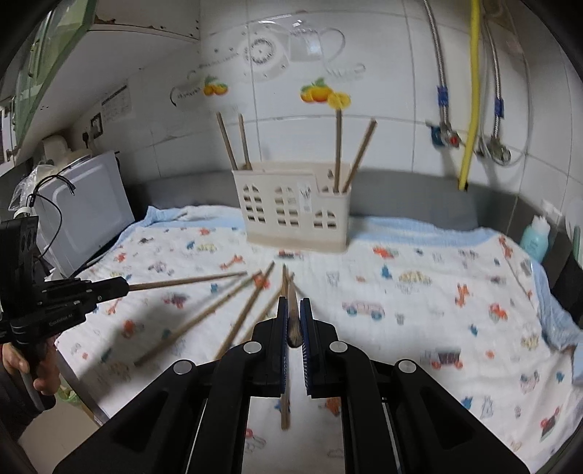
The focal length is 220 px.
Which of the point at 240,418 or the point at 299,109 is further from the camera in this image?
the point at 299,109

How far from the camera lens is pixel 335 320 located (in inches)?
10.44

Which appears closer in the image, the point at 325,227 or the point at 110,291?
the point at 110,291

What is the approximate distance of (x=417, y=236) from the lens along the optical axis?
0.403 meters

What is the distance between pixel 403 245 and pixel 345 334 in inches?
8.85

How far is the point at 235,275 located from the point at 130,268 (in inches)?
10.02

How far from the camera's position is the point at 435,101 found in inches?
12.08

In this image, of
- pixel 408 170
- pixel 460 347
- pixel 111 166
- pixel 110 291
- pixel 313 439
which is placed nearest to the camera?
pixel 313 439

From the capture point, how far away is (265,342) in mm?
85

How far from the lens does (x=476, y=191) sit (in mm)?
358

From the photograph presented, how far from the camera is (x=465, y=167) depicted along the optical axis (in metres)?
0.346

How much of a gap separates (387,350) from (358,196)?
32.0 cm

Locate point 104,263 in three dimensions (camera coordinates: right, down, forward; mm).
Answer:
(-458, 37, 408)

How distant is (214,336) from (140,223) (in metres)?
0.509

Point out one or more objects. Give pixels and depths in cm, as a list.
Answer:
- cream holder (292,212): 36.0 cm

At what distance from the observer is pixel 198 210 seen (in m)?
0.526

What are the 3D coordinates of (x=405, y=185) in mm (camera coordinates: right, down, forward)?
(234, -128, 406)

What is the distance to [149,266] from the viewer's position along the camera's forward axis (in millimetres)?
390
